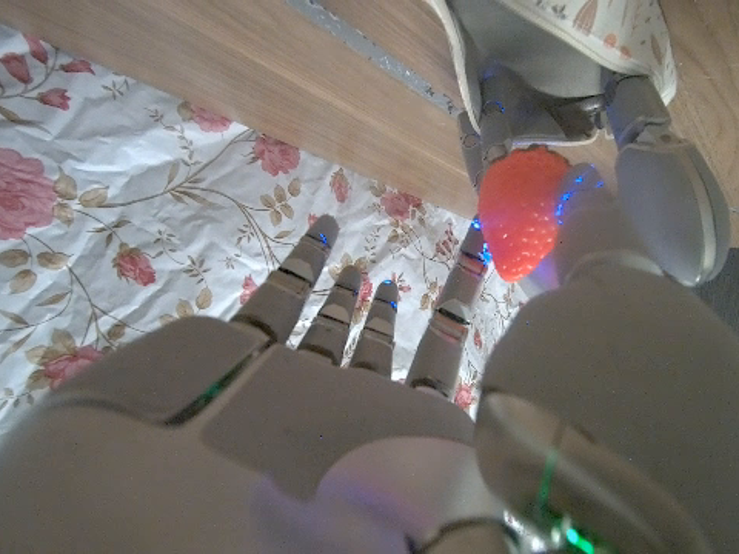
Prompt: Which of these two is further from the camera: the point at (x=699, y=90), the point at (x=159, y=202)?
Response: Checking the point at (x=699, y=90) against the point at (x=159, y=202), the farther from the camera turns out to be the point at (x=159, y=202).

Prompt: Depth check: which is nearer the camera, the point at (x=601, y=166) or the point at (x=267, y=171)?
Response: Between the point at (x=267, y=171) and the point at (x=601, y=166), the nearer to the camera turns out to be the point at (x=601, y=166).

Prompt: So how far is the point at (x=699, y=90) from the point at (x=159, y=202)? (in centimeters)
Response: The distance of the point at (x=699, y=90) from the point at (x=159, y=202) is about 50.8 cm.

Prompt: From the camera, how far is the point at (x=163, y=60)? (in centimeters)
Response: The point at (x=163, y=60) appears at a camera distance of 34.4 cm.

